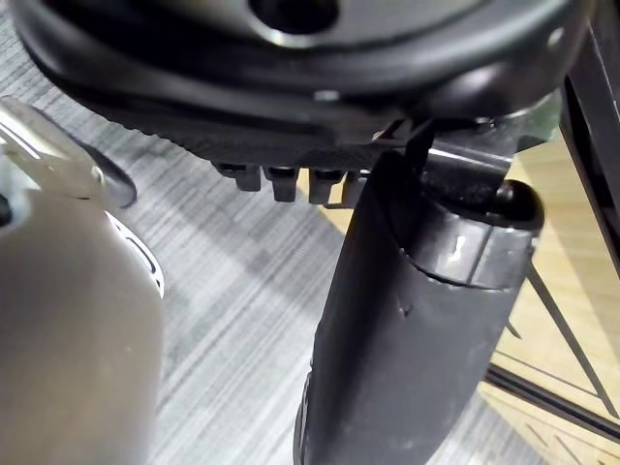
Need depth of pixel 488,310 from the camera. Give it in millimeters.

50 mm

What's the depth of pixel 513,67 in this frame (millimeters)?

40 mm

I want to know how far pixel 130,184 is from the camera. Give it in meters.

0.532 m

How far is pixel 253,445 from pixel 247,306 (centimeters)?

34.9 cm

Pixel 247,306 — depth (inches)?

26.4 in

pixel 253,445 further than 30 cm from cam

yes

